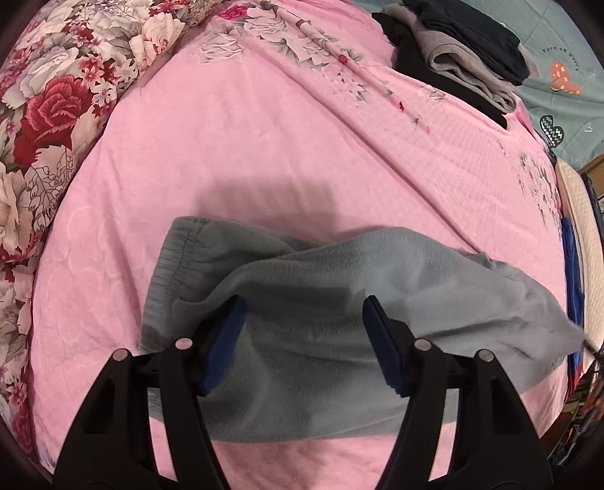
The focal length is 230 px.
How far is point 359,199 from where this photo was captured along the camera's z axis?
0.171m

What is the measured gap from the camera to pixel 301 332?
0.408ft

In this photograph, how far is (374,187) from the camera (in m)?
0.177

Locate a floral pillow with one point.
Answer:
[49, 105]

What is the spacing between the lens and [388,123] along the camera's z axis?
0.673 ft

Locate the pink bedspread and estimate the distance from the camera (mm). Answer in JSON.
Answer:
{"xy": [245, 150], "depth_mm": 162}

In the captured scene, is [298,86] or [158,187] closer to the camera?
[158,187]

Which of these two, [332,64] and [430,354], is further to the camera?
[332,64]

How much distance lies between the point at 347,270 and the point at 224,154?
0.120 metres

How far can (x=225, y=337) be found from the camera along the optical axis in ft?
0.273

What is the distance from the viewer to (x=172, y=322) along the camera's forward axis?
0.320 feet

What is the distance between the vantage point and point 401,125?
210mm

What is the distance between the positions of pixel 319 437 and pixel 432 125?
326 millimetres

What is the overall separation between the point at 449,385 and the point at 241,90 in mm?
250

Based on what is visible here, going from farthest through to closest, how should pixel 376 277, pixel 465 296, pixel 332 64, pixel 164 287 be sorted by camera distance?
pixel 332 64 → pixel 465 296 → pixel 376 277 → pixel 164 287

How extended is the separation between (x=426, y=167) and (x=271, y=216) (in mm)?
162

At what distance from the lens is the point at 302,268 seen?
0.116m

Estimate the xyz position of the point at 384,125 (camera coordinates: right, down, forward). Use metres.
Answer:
(0.083, -0.114, 0.203)

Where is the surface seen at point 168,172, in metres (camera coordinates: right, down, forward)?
(-0.097, -0.049, 0.144)
